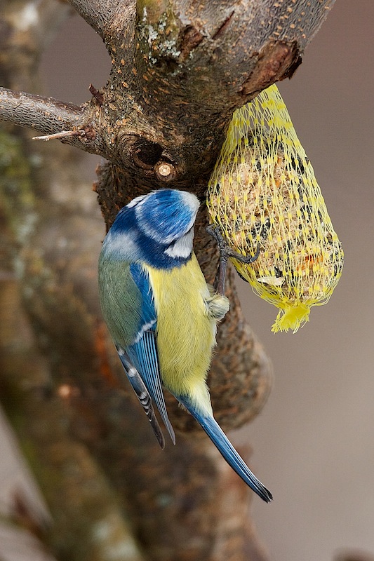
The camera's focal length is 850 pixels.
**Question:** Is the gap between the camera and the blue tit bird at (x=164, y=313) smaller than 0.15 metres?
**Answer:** No.

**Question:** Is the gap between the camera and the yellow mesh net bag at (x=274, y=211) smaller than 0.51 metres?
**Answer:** Yes.

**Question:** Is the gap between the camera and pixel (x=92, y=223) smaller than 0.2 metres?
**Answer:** No.

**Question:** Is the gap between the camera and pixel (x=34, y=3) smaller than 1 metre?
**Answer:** Yes.

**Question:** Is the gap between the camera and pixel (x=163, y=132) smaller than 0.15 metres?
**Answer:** No.

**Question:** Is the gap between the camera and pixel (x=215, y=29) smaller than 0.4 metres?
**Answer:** Yes.

